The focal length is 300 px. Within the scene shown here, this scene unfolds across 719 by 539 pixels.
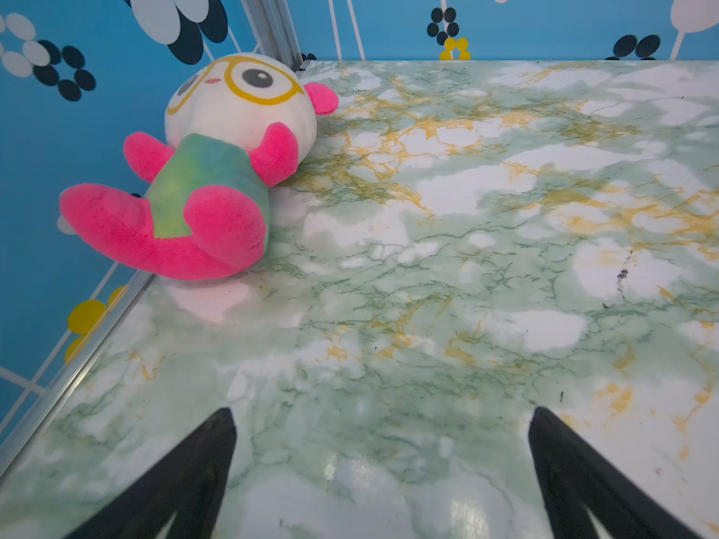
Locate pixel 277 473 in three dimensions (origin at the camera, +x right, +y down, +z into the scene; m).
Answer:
(-0.040, 0.095, 0.162)

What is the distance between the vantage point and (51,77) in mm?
226

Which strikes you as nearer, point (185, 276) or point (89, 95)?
point (185, 276)

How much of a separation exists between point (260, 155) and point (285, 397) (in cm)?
14.9

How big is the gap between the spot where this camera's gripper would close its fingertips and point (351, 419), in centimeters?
7.7

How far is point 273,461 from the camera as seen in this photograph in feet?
0.542

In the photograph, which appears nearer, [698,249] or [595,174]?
[698,249]

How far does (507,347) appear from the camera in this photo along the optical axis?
0.168 m

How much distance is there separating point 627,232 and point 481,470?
0.553ft

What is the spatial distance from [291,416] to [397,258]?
0.111 metres

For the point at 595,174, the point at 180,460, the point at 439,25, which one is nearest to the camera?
the point at 180,460

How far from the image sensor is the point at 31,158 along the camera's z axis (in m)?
0.227

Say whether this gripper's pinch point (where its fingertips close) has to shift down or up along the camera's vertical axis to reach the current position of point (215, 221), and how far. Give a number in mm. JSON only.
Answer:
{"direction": "up", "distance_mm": 70}

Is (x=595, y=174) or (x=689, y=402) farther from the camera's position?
(x=595, y=174)

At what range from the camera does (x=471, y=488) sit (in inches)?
5.59

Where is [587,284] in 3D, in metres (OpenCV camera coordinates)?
(0.140, 0.009, 0.176)

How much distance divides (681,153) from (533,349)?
20.0 centimetres

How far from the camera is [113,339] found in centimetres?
22.3

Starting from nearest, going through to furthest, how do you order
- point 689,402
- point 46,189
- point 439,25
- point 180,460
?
1. point 180,460
2. point 689,402
3. point 46,189
4. point 439,25

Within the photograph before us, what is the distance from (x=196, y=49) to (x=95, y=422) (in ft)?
1.082

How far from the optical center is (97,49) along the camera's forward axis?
0.247m

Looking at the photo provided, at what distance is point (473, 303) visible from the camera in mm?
185

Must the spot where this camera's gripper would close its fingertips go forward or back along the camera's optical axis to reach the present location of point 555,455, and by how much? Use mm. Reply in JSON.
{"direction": "back", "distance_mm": 23}

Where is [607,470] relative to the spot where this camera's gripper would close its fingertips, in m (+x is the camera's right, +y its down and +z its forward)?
(0.046, -0.005, -0.034)

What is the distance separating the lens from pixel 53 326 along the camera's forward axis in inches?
10.22

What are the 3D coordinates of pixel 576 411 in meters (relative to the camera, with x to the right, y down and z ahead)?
(0.108, 0.066, 0.147)

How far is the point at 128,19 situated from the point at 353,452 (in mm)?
362
